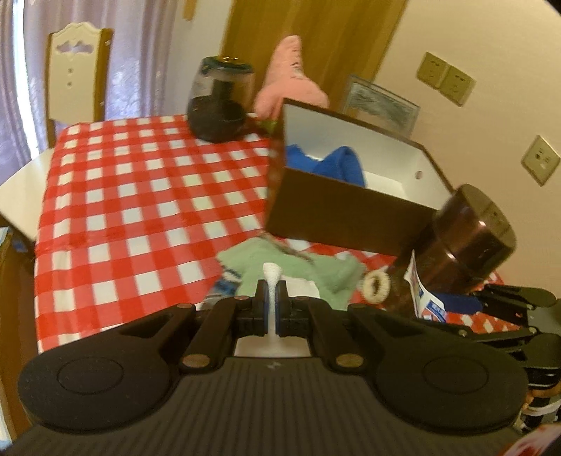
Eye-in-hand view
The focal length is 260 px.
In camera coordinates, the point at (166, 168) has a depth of 41.1 cm.
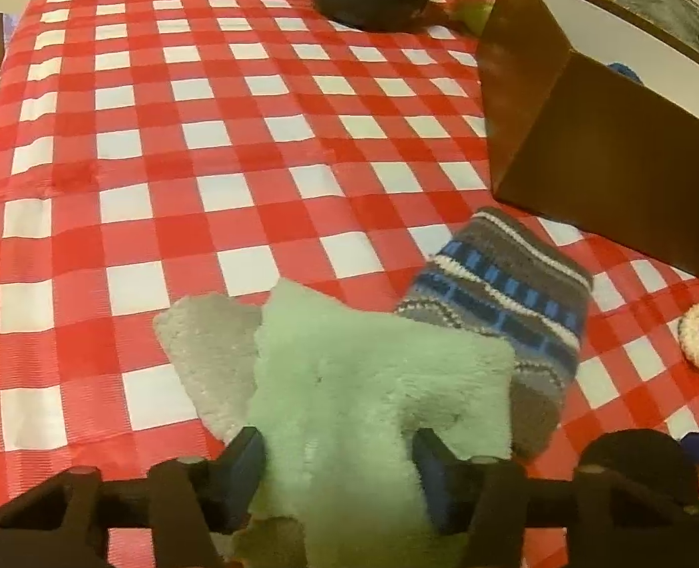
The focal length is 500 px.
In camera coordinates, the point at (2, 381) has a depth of 16.6 cm.
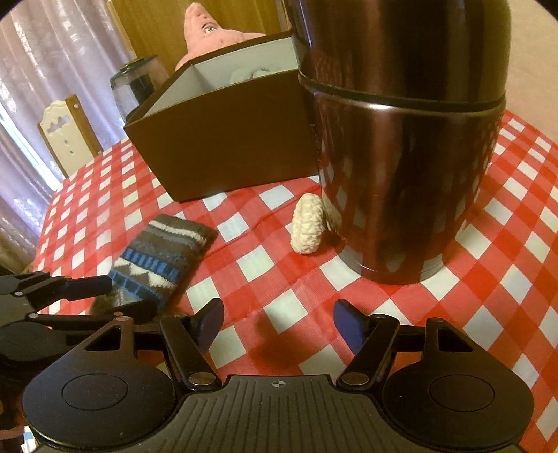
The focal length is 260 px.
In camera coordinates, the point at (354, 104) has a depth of 8.8 cm.
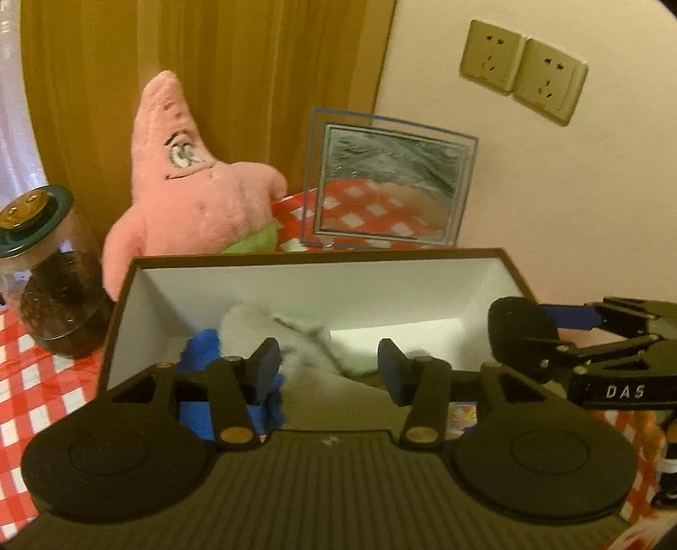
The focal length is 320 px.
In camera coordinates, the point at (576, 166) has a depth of 27.9 cm.
